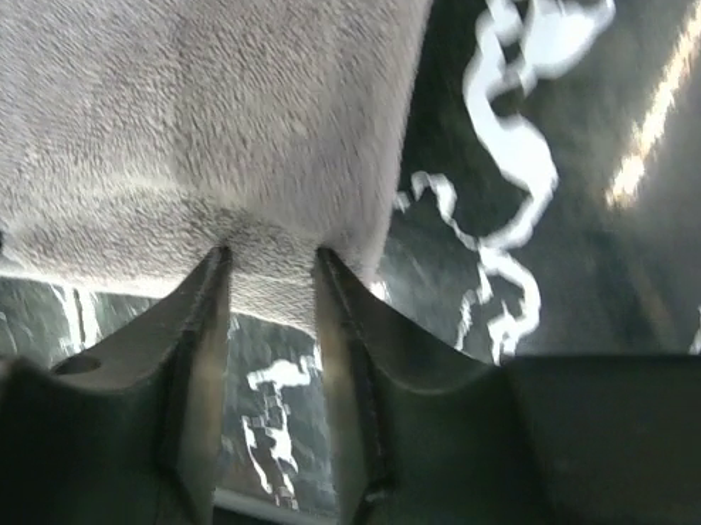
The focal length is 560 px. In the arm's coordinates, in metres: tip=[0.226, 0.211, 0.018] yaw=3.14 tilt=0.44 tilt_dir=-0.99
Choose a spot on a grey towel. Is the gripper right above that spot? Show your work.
Grey towel: pixel (141, 46)
Spot straight below the gripper: (273, 259)
Gap right in the image: about -0.032 m
Gap up in the image: about 0.056 m
Image right, in the arm's axes = (cos(yaw), sin(yaw)) = (cos(3.14), sin(3.14)) = (-1.000, 0.002)
Image up, in the arm's axes = (-sin(yaw), cos(yaw)) = (-0.002, -1.000)
Move = gap right * image right + gap up * image up = -0.032 * (-1.000, 0.002) + 0.056 * (-0.002, -1.000) = (0.032, -0.056) m
New position = tip + move = (0.226, 0.211) + (0.032, -0.056) = (0.258, 0.155) m
Distance to move = sqrt(0.032^2 + (-0.056)^2) = 0.064 m
Lined up (within 0.02 m)? 0.064 >= 0.02, so no
